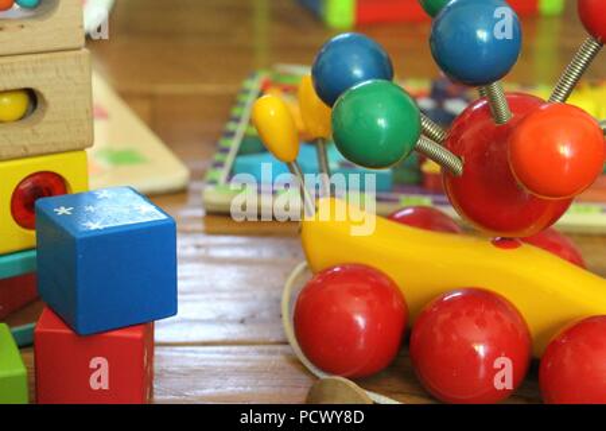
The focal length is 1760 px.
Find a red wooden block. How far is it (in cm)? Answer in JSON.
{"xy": [92, 364], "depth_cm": 61.2}
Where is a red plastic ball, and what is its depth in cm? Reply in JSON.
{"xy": [496, 175], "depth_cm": 62.3}
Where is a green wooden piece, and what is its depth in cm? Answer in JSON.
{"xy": [376, 124], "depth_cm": 59.6}
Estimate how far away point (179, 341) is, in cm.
69.1
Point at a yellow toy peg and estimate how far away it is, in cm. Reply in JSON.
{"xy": [317, 125], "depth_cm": 68.9}
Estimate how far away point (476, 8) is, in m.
0.60
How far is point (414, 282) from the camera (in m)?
0.67
